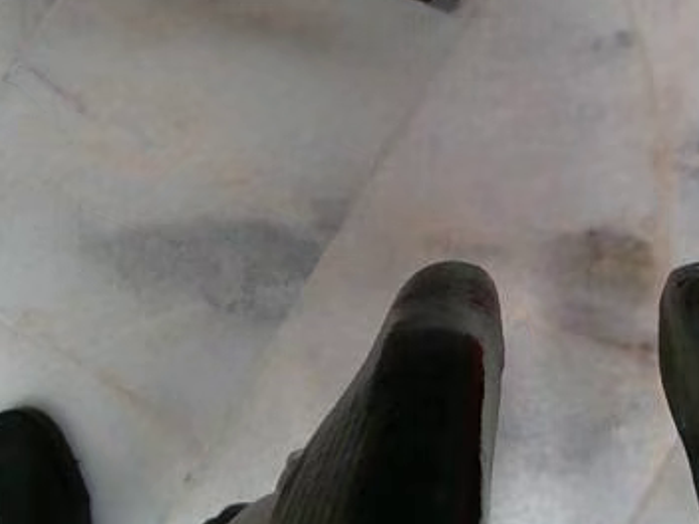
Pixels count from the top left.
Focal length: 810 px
[INFO] 3D distance between the point at <207, 348> and the point at <68, 197>: 179 mm
[INFO] spatial distance the point at <445, 207> to the point at <12, 312>: 374 mm
[INFO] Euclidean distance the point at <284, 165> to the point at <147, 308>: 165 mm
[INFO] the point at <531, 523> distance from lens: 640 mm
[INFO] range to the point at <284, 165>: 696 mm
[INFO] range to the point at <445, 207>: 673 mm
[INFO] the point at <207, 348> depth: 691 mm
